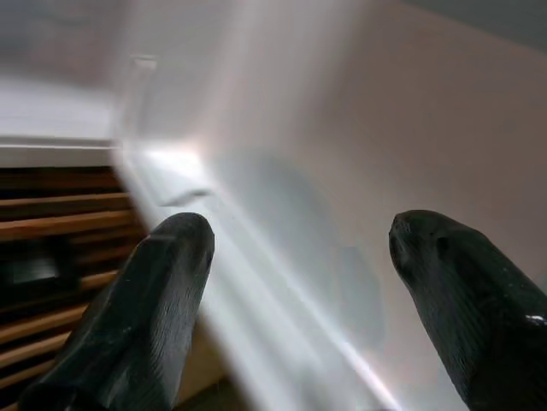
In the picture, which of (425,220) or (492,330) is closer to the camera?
(492,330)

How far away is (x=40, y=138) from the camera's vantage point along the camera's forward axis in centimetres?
28.2

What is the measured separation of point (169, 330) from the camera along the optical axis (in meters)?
0.068

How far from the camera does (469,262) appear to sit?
0.068 m

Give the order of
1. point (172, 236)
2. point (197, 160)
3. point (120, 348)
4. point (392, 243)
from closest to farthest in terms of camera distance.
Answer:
point (120, 348)
point (172, 236)
point (392, 243)
point (197, 160)

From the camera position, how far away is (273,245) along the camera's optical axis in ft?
0.714

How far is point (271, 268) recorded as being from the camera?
20.5 centimetres

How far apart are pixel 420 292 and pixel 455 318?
0.016 metres

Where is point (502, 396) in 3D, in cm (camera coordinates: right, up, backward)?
(4.1, -3.5, -6.2)

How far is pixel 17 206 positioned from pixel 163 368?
324 millimetres

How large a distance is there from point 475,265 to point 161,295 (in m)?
0.060

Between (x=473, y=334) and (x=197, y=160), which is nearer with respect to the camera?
(x=473, y=334)

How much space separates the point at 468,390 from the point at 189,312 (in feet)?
0.203

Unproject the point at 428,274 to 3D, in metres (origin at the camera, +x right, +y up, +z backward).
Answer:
(0.036, -0.017, -0.081)

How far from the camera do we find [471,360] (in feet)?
0.219

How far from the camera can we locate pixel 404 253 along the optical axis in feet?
0.307

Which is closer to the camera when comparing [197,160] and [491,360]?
[491,360]

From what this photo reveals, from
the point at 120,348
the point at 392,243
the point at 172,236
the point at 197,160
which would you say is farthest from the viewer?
the point at 197,160

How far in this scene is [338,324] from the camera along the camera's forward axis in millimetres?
176

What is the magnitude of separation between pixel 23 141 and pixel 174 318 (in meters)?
0.283

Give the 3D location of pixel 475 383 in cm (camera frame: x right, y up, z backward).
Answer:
(3.9, -3.5, -6.7)

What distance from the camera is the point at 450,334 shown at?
0.073 metres

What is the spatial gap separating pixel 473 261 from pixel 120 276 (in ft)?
0.224
